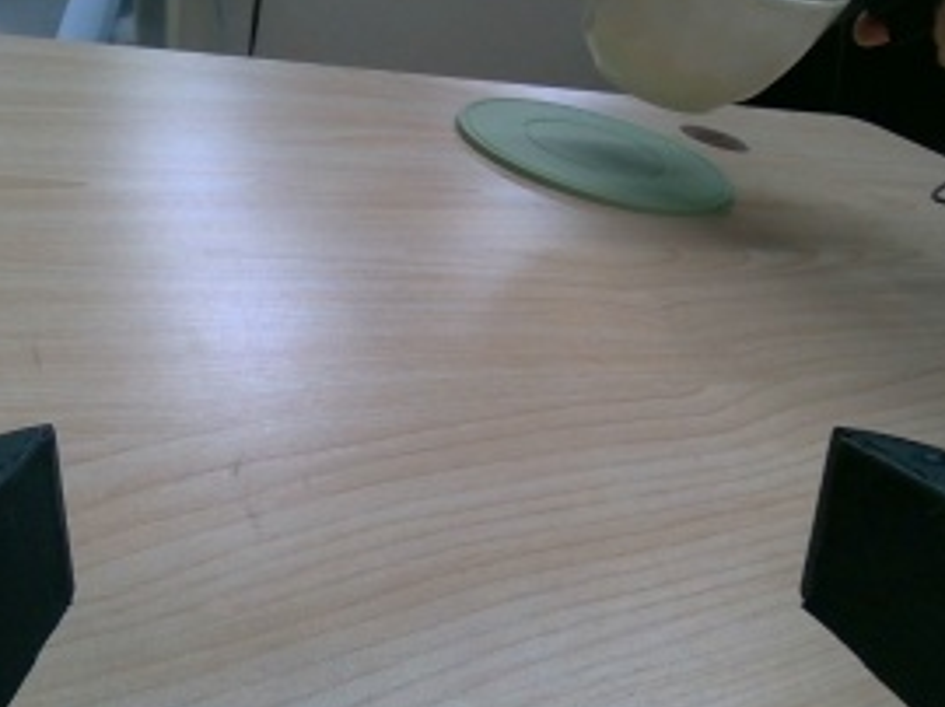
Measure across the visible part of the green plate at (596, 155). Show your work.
Actual size: about 15.8 cm
Edge pixels: (456, 117), (732, 195)
Size in the image = sqrt((732 - 456)^2 + (195 - 117)^2) = 287 px
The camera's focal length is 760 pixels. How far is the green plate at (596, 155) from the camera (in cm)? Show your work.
Distance from the camera = focal length * actual size / size in the image = 760 * 15.8 / 287 = 41.8 cm
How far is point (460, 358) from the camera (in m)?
0.241
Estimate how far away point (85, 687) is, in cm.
13.5
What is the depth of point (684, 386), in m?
0.253
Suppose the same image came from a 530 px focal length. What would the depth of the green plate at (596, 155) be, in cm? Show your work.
Distance from the camera = focal length * actual size / size in the image = 530 * 15.8 / 287 = 29.2 cm
